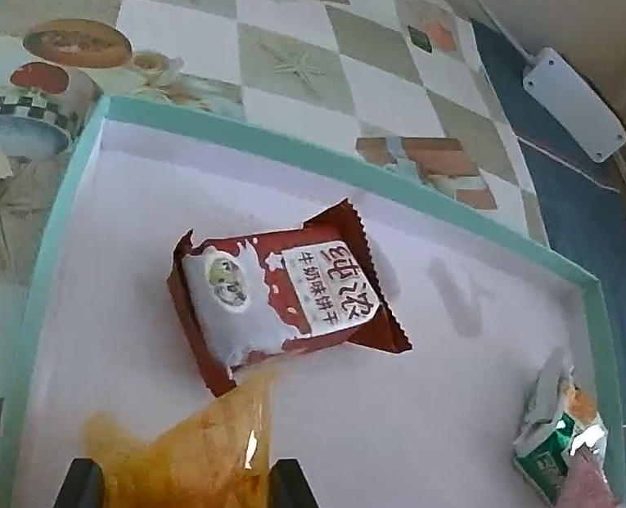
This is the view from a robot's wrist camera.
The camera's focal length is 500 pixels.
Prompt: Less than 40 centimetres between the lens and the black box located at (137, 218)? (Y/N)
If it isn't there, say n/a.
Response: n/a

Prompt: Find a brown milk-biscuit pack. Give the pixel, then the depth in centimetres. If it isn't there, say n/a.
Response: (284, 293), 16.7 centimetres

